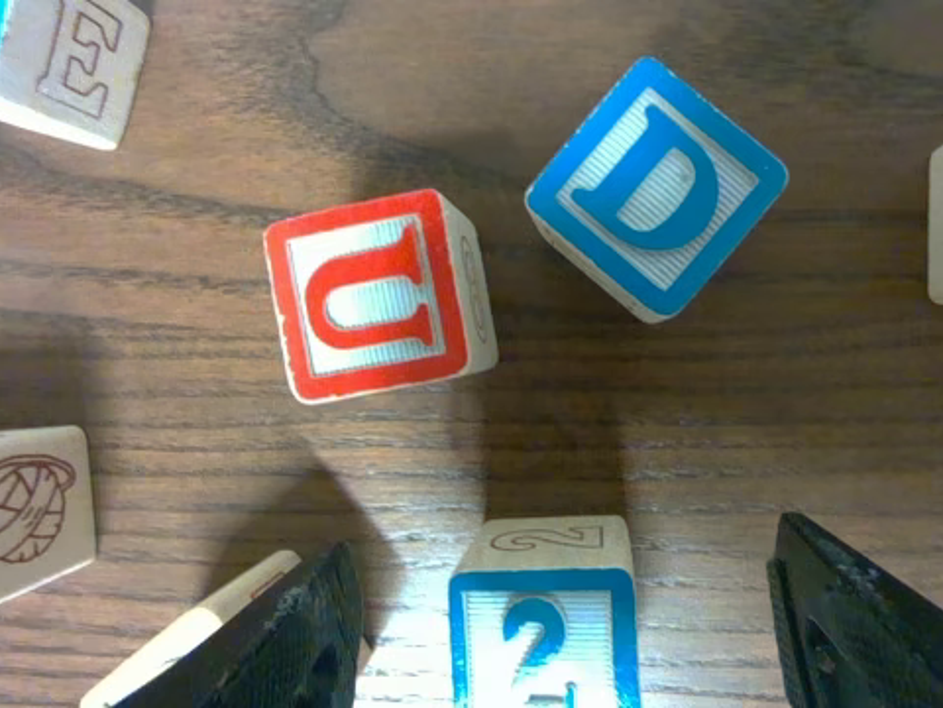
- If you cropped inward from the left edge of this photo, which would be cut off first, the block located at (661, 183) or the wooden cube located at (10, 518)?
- The wooden cube.
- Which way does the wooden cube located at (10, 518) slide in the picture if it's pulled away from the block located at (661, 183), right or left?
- Left.
